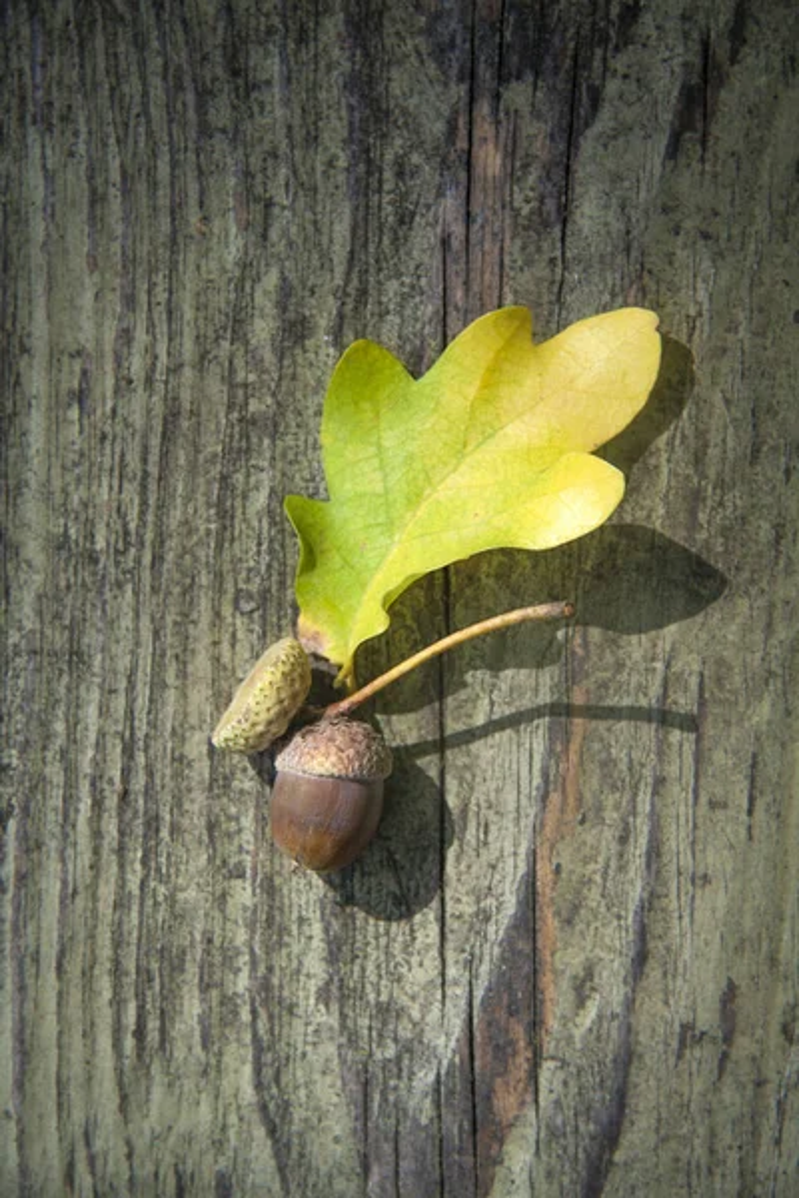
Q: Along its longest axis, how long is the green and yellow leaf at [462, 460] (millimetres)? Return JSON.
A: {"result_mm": 72}
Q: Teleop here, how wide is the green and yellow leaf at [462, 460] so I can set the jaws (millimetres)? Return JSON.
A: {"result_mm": 42}
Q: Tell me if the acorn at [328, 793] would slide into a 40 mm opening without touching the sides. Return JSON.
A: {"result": true}
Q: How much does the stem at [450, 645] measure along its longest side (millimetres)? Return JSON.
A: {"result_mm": 43}
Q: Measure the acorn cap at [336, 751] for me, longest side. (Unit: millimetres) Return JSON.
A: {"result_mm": 18}
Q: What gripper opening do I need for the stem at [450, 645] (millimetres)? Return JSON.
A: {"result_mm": 2}
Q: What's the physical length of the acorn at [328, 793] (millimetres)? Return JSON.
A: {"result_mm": 25}
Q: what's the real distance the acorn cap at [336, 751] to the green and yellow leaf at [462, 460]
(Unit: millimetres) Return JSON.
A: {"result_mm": 52}
